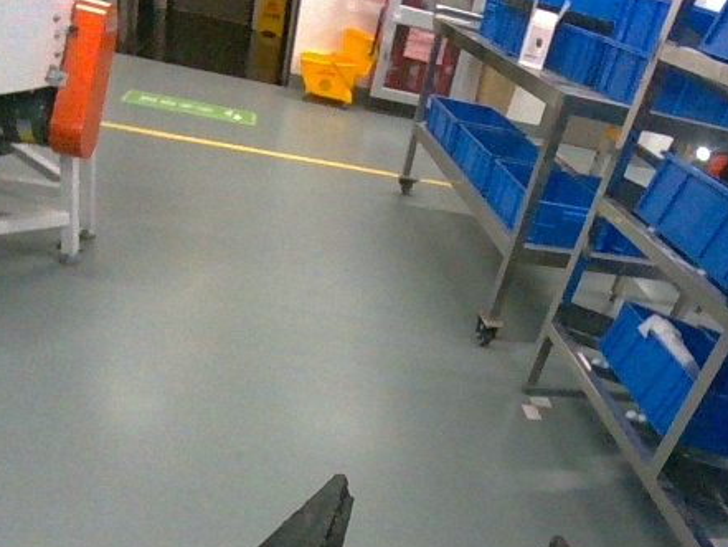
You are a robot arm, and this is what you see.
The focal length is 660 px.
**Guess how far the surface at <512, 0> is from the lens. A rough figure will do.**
Approximately 2.7 m.

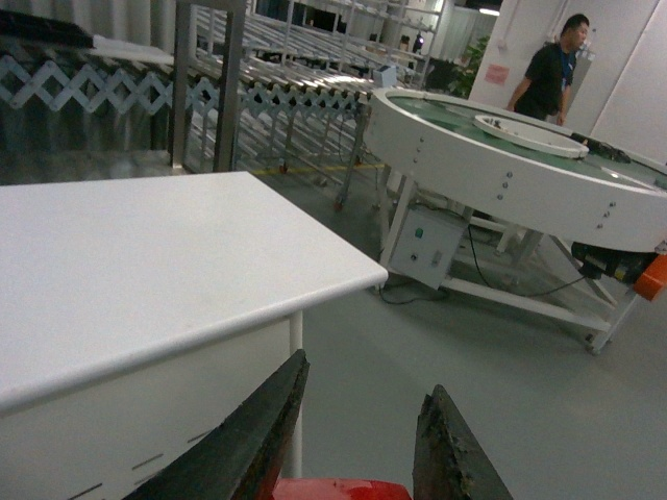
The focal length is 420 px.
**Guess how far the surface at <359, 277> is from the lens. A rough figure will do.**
Approximately 0.7 m.

